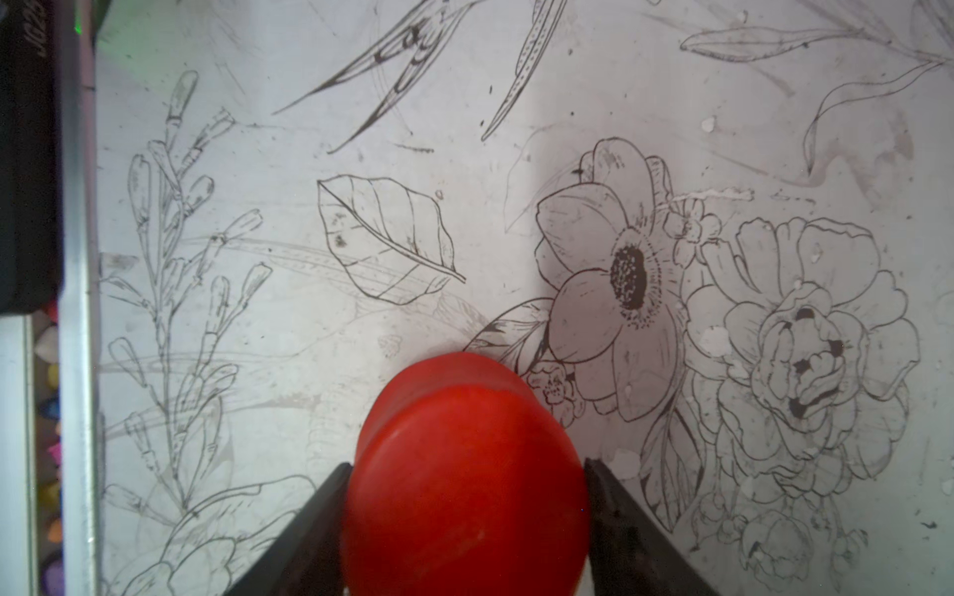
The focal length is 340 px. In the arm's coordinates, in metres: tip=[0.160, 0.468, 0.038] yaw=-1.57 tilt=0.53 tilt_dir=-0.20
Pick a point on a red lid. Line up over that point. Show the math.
Red lid: pixel (464, 479)
Going straight down, the gripper lands at: (470, 483)
Offset right in the image ≈ -0.003 m
Offset up in the image ≈ 0.008 m
Image right, in the arm's axes = (cos(yaw), sin(yaw)) = (cos(-1.57), sin(-1.57)) = (0.001, -1.000)
Image up, in the arm's axes = (-sin(yaw), cos(yaw)) = (1.000, 0.001)
Move = offset right · image right + offset up · image up = -0.003 · (0.001, -1.000) + 0.008 · (1.000, 0.001) = (0.008, 0.003) m
Goal = tip + move = (0.160, 0.468) + (0.008, 0.003) = (0.168, 0.471) m
Distance to move = √(0.008² + 0.003²) = 0.009 m
Lined up to begin with (within 0.02 m)? 0.009 < 0.02, so yes
